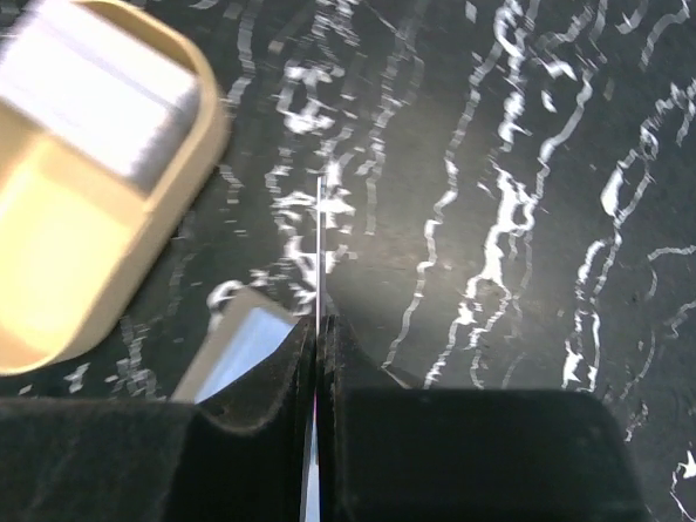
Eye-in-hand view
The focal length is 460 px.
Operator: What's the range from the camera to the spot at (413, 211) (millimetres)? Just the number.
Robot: 262
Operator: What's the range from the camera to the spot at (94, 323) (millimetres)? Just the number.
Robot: 228
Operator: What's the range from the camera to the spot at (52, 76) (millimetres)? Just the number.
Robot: 209
